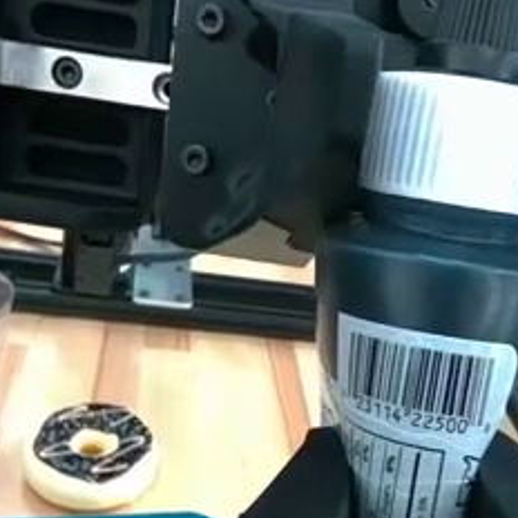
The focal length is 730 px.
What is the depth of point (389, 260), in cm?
8.2
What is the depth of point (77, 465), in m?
0.440
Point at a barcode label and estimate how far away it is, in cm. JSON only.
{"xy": [429, 380], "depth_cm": 8.4}
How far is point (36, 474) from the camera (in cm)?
43.6
